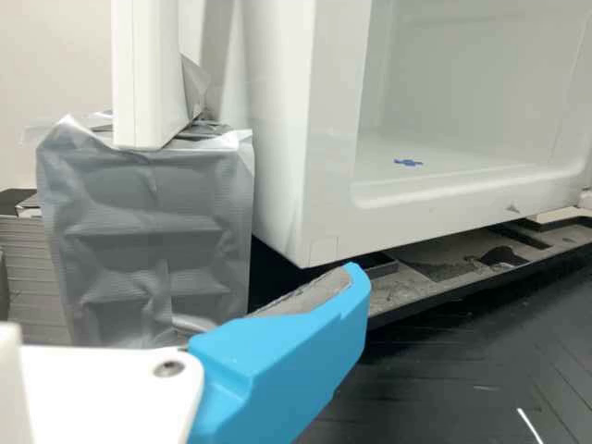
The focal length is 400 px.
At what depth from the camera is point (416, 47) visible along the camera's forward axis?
513 mm

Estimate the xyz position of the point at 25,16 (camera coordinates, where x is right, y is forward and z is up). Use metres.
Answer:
(-0.510, 0.755, 0.383)

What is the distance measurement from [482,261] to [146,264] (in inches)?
9.04

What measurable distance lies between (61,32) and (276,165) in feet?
2.528

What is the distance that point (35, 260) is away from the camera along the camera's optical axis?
0.317 meters

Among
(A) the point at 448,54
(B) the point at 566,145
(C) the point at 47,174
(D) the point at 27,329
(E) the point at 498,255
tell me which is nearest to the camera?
(C) the point at 47,174

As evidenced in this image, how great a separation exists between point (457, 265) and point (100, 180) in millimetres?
232

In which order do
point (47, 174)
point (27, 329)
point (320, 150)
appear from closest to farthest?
point (47, 174) < point (320, 150) < point (27, 329)

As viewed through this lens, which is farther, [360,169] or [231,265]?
[360,169]

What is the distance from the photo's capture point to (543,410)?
7.52 inches

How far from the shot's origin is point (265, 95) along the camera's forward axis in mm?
228

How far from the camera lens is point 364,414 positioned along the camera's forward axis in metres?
0.186

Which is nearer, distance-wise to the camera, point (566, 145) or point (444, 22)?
point (566, 145)

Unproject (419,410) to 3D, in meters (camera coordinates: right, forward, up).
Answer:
(0.056, 0.189, -0.088)

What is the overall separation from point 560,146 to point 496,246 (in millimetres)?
136

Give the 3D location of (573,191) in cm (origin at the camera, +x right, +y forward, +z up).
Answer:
(24.9, 37.3, 2.8)

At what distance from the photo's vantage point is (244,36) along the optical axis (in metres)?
0.241

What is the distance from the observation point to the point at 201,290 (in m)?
0.212

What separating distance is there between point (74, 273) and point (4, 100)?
795 millimetres

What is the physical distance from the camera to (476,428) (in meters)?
0.181

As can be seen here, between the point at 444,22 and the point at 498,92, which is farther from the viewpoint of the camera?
the point at 444,22

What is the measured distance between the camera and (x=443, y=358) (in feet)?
0.731

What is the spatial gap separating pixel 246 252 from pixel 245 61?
11.9 centimetres
